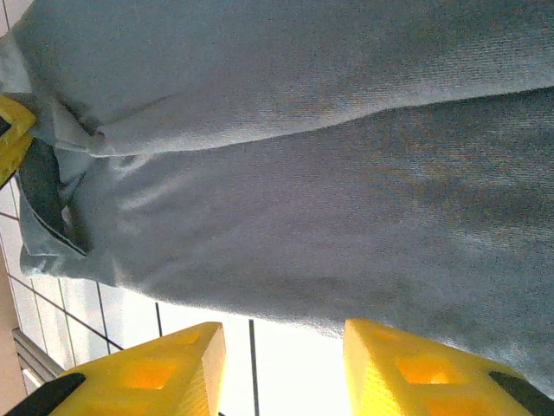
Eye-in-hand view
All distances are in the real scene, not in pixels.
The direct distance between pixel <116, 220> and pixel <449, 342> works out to 9.4 in.
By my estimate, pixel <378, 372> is 2.5 in from the camera.
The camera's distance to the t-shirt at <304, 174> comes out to 6.1 in.
